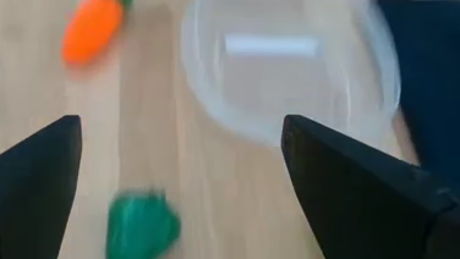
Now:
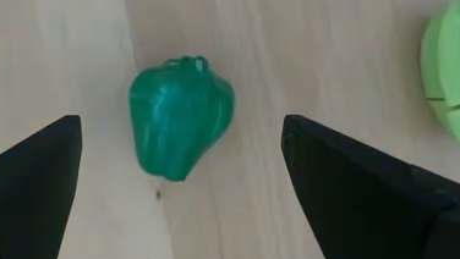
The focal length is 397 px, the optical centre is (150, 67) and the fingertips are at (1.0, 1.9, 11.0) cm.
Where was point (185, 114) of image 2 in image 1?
[144, 221]
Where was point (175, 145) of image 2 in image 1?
[134, 244]
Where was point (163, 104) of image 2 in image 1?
[131, 210]
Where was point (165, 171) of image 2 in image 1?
out of view
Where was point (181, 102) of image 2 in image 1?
[143, 213]
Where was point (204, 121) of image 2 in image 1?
[157, 230]
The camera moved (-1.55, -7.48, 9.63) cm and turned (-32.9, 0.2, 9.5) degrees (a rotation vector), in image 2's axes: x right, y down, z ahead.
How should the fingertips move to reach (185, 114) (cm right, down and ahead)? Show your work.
Match in image 1: (144, 221)
Lens distortion: small
Corrected for the turn = (144, 221) rotated by (32.9, -0.2, -9.5) degrees = (148, -15)
Parallax in y = -15 - 114 = -129 px
Pixels from centre = -15 - 67 = -82 px
Depth = (focal length * move down - pixels from centre * move ahead) / parallax = (397 * (-7.48) - (-82) * 9.63) / (-129) = (-2969.56 - (-789.66)) / (-129) = -2179.9 / (-129) = 16.9 cm
Right of the camera = (x - centre x) * depth / focal length = (185 - 150) * 16.9 / 397 = 1.5 cm
Down from the camera = (y - centre y) * depth / focal length = (114 - 67) * 16.9 / 397 = 2.0 cm
Offset = (right, down, depth) - fingertips = (1.5, 2.0, 16.9) - (1.0, 1.9, 11.0) = (0.5, 0.1, 5.9) cm
Between the fingers? no
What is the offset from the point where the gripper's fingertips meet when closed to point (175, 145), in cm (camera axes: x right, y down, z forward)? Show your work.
Match in image 1: (134, 244)
Lens distortion: small
Corrected for the turn = (134, 244) rotated by (32.9, -0.2, -9.5) degrees = (143, 6)
Parallax in y = 6 - 145 = -139 px
Pixels from centre = 6 - 67 = -61 px
Depth = (focal length * move down - pixels from centre * move ahead) / parallax = (397 * (-7.48) - (-61) * 9.63) / (-139) = (-2969.56 - (-587.43)) / (-139) = -2382.13 / (-139) = 17.1 cm
Right of the camera = (x - centre x) * depth / focal length = (175 - 150) * 17.1 / 397 = 1.1 cm
Down from the camera = (y - centre y) * depth / focal length = (145 - 67) * 17.1 / 397 = 3.4 cm
Offset = (right, down, depth) - fingertips = (1.1, 3.4, 17.1) - (1.0, 1.9, 11.0) = (0.1, 1.5, 6.1) cm
Between the fingers? no
